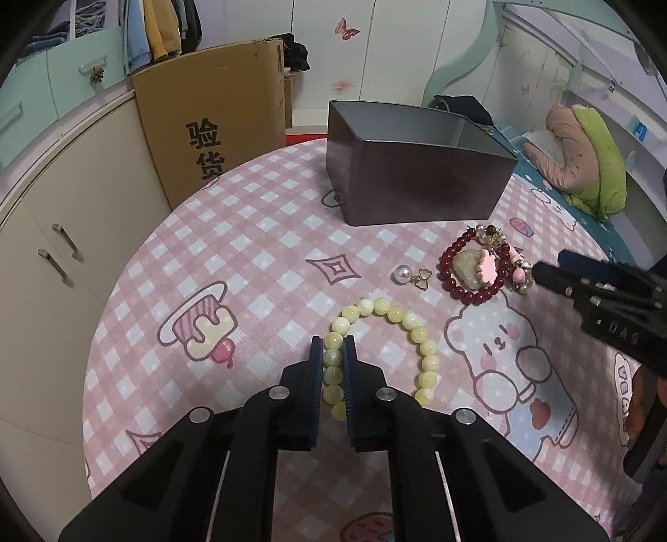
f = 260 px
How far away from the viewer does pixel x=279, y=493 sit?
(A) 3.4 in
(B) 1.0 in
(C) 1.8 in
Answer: A
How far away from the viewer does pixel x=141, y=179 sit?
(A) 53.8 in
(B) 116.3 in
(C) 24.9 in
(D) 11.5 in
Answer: C
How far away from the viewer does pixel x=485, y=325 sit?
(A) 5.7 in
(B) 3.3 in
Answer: A
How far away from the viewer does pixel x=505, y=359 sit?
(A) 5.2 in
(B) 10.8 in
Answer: A
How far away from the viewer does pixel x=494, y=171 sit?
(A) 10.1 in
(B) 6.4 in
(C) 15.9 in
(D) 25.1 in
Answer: B
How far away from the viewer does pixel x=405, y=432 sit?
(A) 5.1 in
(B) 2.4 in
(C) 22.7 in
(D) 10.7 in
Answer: B
